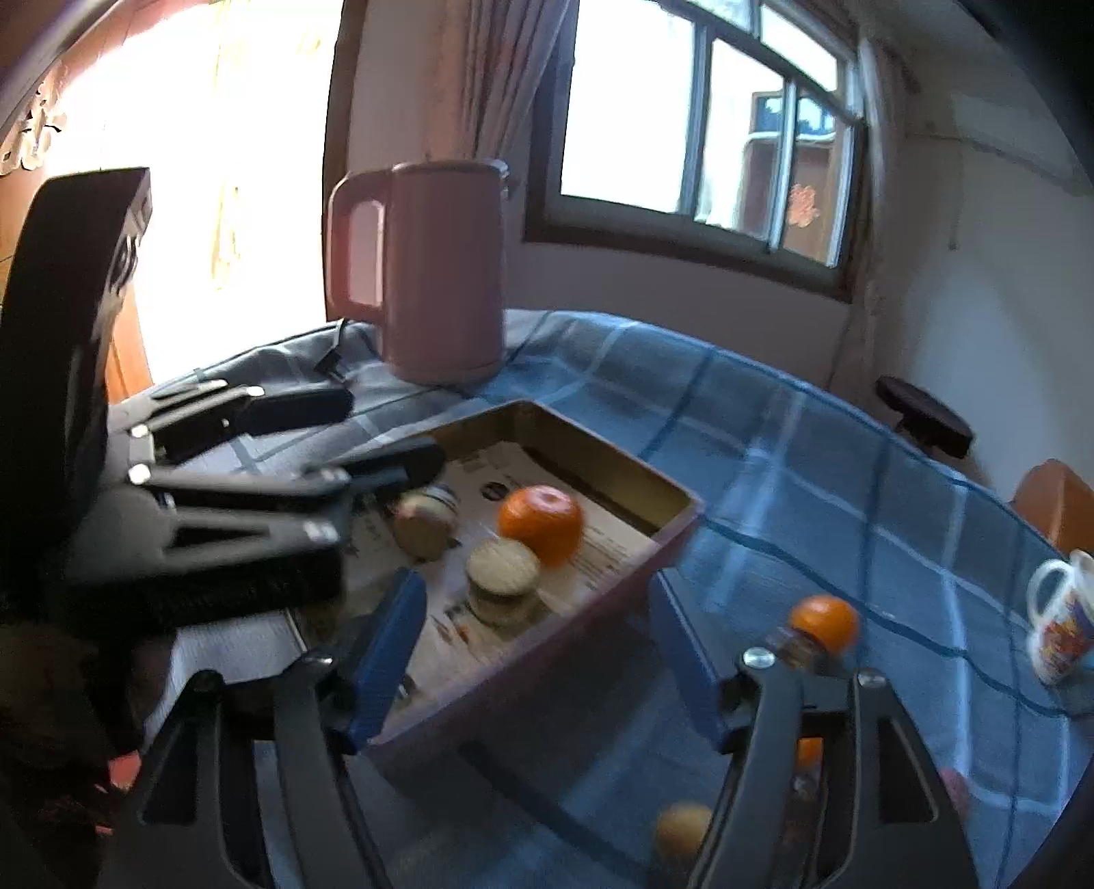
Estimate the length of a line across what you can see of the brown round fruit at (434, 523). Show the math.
Physical size ≈ 3.7 cm
Edges: (390, 523), (459, 523)
Size in pixels = 459 - 390 = 69 px
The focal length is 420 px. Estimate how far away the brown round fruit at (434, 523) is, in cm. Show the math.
Distance = focal length × physical size / size in pixels = 420 × 3.7 / 69 = 22.5 cm
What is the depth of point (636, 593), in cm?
19.2
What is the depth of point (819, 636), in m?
0.165
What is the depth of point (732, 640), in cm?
7.9
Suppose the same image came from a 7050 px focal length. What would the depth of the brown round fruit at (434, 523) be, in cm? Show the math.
Distance = focal length × physical size / size in pixels = 7050 × 3.7 / 69 = 378.0 cm
